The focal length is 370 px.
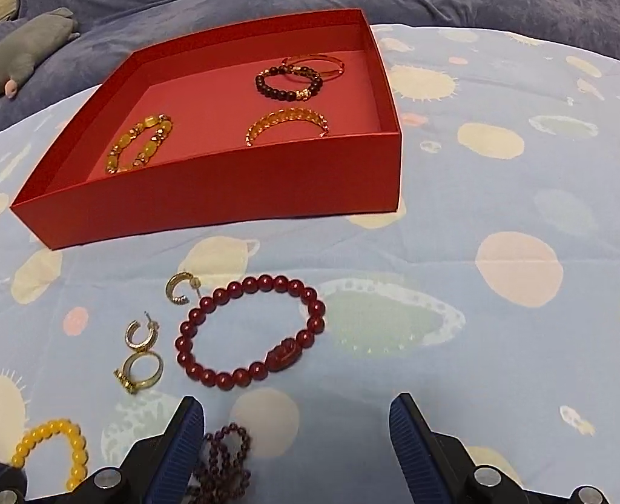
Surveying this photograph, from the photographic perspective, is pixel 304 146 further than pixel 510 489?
Yes

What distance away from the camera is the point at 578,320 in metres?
0.144

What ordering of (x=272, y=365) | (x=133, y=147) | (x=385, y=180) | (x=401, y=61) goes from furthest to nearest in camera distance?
(x=401, y=61)
(x=133, y=147)
(x=385, y=180)
(x=272, y=365)

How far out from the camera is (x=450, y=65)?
0.307 m

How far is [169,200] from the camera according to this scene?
193 mm

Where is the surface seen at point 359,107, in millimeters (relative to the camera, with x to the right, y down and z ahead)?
(37, -110, 267)

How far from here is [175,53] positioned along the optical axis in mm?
341

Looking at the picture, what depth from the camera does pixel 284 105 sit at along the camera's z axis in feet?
0.935

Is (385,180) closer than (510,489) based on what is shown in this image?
No

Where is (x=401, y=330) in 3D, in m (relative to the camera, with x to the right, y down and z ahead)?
(0.040, 0.033, 0.155)

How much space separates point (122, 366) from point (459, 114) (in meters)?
0.272

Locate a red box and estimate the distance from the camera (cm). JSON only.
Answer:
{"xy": [234, 189], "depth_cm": 18.6}

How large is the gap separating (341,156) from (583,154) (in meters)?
0.193

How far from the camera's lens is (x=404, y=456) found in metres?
0.094

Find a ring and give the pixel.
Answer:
[143, 374]

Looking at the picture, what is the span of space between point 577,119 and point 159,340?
347mm

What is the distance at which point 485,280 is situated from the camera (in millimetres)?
164

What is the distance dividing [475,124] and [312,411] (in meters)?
0.222

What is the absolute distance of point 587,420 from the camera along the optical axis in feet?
0.376
